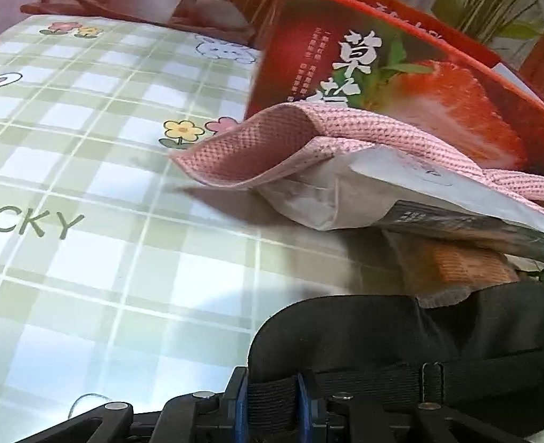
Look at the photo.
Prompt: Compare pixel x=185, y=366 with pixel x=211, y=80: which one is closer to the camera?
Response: Pixel x=185, y=366, by the look of it.

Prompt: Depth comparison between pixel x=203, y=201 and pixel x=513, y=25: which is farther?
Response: Pixel x=513, y=25, it's more distant.

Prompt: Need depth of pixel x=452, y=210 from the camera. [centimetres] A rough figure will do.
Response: Somewhere near 15 centimeters.

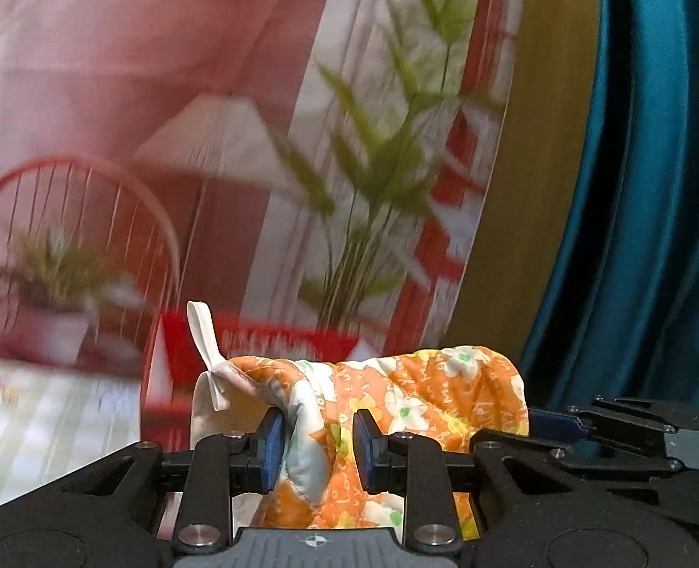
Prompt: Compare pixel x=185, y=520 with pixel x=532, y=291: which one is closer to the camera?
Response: Pixel x=185, y=520, by the look of it.

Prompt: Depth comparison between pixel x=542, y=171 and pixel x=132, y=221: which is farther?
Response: Pixel x=542, y=171, it's more distant.

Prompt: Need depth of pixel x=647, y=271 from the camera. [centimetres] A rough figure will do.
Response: Somewhere near 62 centimeters.

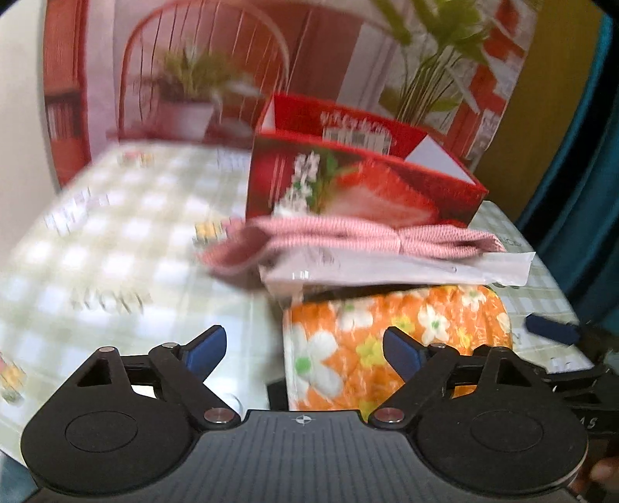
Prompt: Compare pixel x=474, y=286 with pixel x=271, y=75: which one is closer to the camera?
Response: Pixel x=474, y=286, by the look of it.

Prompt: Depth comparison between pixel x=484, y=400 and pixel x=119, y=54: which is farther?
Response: Pixel x=119, y=54, it's more distant.

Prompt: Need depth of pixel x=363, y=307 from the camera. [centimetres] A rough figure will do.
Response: Somewhere near 21 centimeters.

